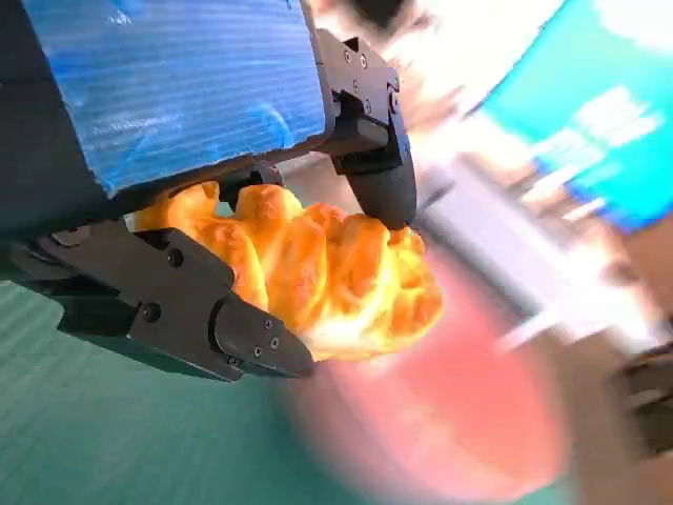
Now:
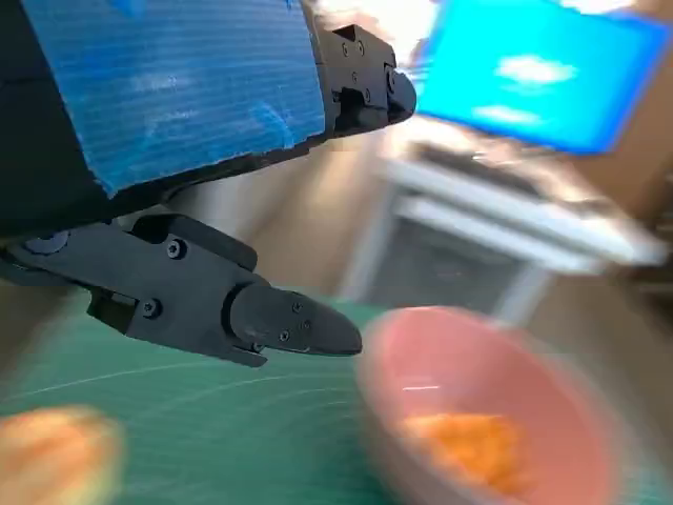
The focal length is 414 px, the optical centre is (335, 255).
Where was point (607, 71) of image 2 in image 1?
out of view
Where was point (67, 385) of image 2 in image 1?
out of view
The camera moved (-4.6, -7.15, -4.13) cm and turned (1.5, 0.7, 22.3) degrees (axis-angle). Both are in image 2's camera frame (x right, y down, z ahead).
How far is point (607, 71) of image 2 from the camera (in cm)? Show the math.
In image 1: out of view, so can't triangulate
Depth by eye ~ 110.2 cm
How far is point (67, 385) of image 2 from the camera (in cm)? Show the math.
In image 1: out of view, so can't triangulate
Depth by eye ~ 30.5 cm
